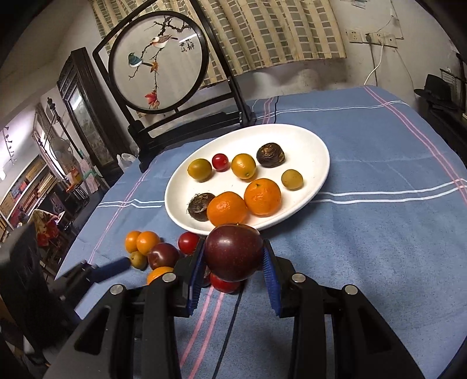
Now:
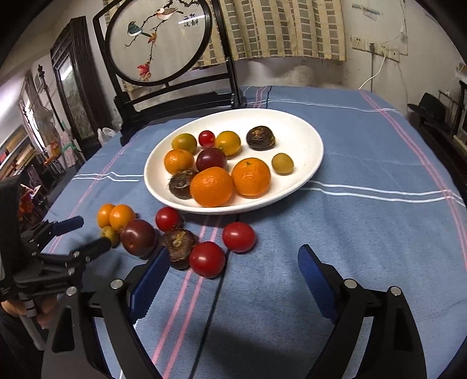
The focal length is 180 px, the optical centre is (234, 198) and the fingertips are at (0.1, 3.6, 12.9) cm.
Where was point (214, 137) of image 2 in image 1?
[227, 160]
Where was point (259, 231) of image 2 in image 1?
[273, 247]
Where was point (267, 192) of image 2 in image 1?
[279, 209]
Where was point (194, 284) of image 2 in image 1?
[216, 299]
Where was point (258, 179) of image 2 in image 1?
[268, 199]
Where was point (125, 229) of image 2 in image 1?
[152, 251]
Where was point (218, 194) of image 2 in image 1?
[231, 218]
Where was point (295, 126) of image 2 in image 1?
[302, 138]
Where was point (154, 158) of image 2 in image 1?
[173, 184]
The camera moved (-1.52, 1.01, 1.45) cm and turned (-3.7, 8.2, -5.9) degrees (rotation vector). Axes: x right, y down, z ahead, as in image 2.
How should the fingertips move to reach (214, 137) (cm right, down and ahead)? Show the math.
Same point in image 1: (227, 160)
Lens distortion: too large to triangulate
Estimated depth ~ 27.8 cm
Right of the camera ~ -3.3 cm
Down from the camera ~ -9.8 cm
Offset = (right, down, depth) - fingertips = (-3.3, -9.8, 27.8) - (0.1, 3.6, 12.9) = (-3.4, -13.4, 14.9) cm
Is that point where the fingertips would close? no
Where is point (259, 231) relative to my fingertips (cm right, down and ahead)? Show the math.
Same point in image 1: (273, 247)
Lens distortion: small
With the camera's turn undone = (273, 247) rotated by (3.7, -8.2, 5.9) degrees = (242, 236)
Shift in x = 242 - 259 = -17 px
Pixels from centre = 242 - 234 = 8 px
Depth = (focal length * move right - pixels from centre * move ahead) / shift = (180 * (-1.52) - 8 * 1.45) / (-17) = (-273.6 - 11.6) / (-17) = -285.2 / (-17) = 16.8 cm
Right of the camera = (x - centre x) * depth / focal length = (259 - 234) * 16.8 / 180 = 2.3 cm
Down from the camera = (y - centre y) * depth / focal length = (231 - 198) * 16.8 / 180 = 3.1 cm
Offset = (right, down, depth) - fingertips = (2.3, 3.1, 16.8) - (0.1, 3.6, 12.9) = (2.2, -0.5, 3.9) cm
Is that point where the fingertips would close? no
